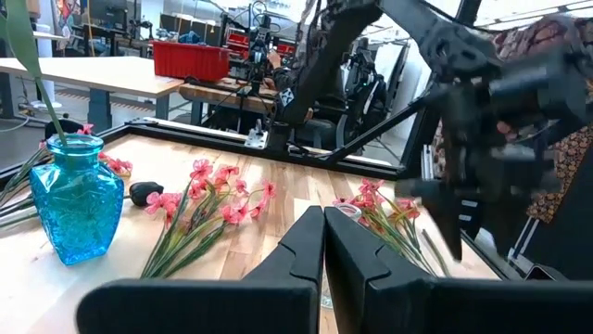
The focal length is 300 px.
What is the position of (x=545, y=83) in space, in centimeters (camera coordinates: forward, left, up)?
(28.7, -23.9, 8.2)

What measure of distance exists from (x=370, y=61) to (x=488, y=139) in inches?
60.06

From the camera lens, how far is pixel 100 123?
5.243 feet

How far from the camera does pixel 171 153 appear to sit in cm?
67.3

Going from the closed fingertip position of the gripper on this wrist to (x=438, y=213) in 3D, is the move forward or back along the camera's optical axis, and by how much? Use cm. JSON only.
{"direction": "forward", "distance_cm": 24.0}

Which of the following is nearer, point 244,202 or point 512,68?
point 512,68

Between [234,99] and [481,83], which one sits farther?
[234,99]

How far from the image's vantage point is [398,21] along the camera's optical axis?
43.7 centimetres

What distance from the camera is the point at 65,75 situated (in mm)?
1316

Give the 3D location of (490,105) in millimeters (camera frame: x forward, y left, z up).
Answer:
(328, -212, 71)

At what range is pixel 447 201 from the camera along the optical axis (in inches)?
13.43

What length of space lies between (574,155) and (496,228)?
2.432 meters

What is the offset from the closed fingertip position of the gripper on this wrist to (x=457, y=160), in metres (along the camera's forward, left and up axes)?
(0.236, -0.174, 0.030)

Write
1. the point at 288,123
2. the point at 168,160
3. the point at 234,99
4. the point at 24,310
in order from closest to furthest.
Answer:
the point at 24,310 < the point at 168,160 < the point at 288,123 < the point at 234,99

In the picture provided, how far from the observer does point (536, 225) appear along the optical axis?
2329 millimetres

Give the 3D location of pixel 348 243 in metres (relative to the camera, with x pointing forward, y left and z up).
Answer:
(0.077, -0.013, -0.019)

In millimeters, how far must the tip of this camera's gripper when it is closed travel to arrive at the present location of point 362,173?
698

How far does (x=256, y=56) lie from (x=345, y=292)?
5.513 ft

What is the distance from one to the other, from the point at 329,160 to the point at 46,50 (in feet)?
12.871

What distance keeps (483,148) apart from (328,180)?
397 mm

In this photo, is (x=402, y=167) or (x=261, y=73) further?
(x=261, y=73)

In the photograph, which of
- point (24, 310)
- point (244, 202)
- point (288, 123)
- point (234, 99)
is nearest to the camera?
point (24, 310)

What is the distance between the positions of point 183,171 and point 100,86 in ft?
3.440

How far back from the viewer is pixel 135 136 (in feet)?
2.394

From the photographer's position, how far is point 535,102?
296 millimetres

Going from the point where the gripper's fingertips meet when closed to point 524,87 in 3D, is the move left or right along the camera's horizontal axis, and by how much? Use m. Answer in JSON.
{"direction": "right", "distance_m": 0.218}

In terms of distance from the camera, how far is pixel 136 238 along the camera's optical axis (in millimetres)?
378
